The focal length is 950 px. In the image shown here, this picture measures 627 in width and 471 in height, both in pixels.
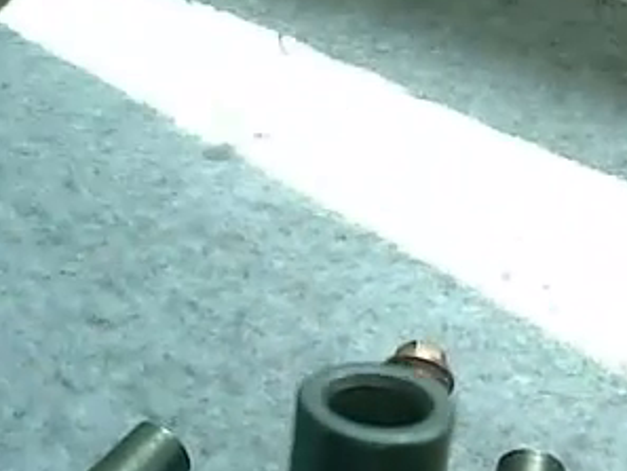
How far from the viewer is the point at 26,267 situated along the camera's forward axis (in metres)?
0.311

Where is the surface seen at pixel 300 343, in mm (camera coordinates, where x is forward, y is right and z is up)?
(281, -4, -32)

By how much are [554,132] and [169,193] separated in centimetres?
15.0

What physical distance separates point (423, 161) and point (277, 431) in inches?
5.49

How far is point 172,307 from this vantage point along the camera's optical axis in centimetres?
29.5

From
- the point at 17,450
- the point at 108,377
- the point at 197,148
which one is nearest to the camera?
the point at 17,450

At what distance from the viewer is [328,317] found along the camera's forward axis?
290mm

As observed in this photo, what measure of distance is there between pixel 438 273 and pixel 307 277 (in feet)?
0.139

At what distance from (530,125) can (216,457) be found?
0.199 meters

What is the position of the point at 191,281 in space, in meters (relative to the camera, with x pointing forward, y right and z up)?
(0.304, -0.038, -0.015)

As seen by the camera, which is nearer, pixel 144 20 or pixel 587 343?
pixel 587 343

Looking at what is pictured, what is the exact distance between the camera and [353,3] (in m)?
0.461

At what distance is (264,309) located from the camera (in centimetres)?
29.3

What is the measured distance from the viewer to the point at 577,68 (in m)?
0.413

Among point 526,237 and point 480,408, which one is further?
point 526,237

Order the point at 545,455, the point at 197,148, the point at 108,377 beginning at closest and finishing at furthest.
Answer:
the point at 545,455, the point at 108,377, the point at 197,148

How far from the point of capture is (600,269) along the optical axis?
30.7 cm

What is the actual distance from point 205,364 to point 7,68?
0.191 meters

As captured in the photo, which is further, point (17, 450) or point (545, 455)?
point (17, 450)

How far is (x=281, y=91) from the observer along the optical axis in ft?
1.299

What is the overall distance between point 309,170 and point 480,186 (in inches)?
2.46

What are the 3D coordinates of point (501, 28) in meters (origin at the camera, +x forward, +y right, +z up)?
(0.443, 0.086, 0.094)

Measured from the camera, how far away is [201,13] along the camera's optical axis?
44.9cm
